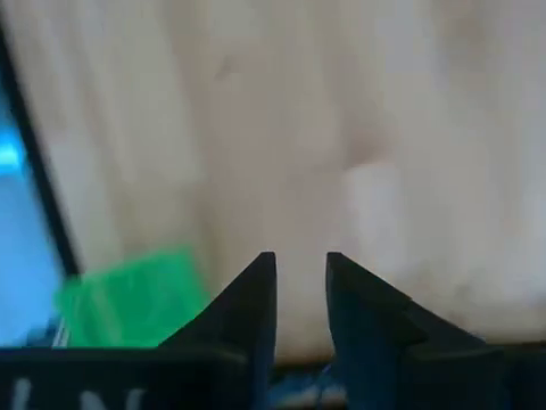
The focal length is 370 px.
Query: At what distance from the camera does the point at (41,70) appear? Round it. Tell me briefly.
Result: Estimated at 40 centimetres.
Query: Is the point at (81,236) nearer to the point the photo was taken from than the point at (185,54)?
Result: no
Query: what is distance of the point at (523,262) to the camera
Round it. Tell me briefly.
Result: Somewhere near 33 centimetres.
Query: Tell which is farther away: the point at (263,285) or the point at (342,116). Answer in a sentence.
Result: My answer is the point at (342,116).
